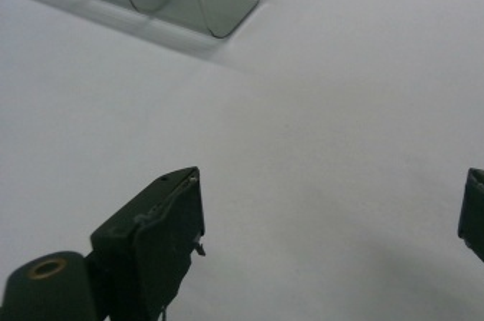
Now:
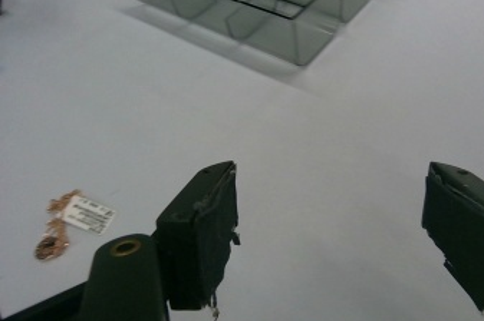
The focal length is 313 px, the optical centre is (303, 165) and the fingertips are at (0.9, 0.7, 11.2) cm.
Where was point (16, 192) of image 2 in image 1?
out of view
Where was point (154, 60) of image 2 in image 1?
[44, 44]
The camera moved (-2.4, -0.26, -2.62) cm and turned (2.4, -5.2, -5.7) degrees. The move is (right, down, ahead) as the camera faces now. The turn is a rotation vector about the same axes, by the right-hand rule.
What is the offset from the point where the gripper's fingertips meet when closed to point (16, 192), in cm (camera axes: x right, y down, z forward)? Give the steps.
In image 1: out of view, so can't triangulate
Estimated depth: about 19.0 cm
Right of the camera: about -17.6 cm
Down from the camera: about 1.7 cm
From the fingertips = (right, down, depth) - fingertips = (-17.6, 1.7, 19.0) - (0.9, 0.7, 11.2) = (-18.5, 1.0, 7.8) cm
Is that point where the fingertips would close? no
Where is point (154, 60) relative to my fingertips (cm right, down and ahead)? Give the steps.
In image 1: (44, 44)
Lens distortion: small
Without the rotation = (44, 44) rotated by (-2.4, 5.2, 5.7) degrees = (103, 44)
Disparity in x = 103 - 154 = -51 px
Pixels from centre = 103 - 303 = -200 px
Depth = (focal length * move right - pixels from centre * move ahead) / disparity = (313 * (-2.4) - (-200) * (-2.62)) / (-51) = (-751.2 - 524) / (-51) = -1275.2 / (-51) = 25.0 cm
Right of the camera: about -12.1 cm
Down from the camera: about -8.5 cm
From the fingertips = (right, down, depth) - fingertips = (-12.1, -8.5, 25.0) - (0.9, 0.7, 11.2) = (-13.0, -9.2, 13.8) cm
Is that point where the fingertips would close? no
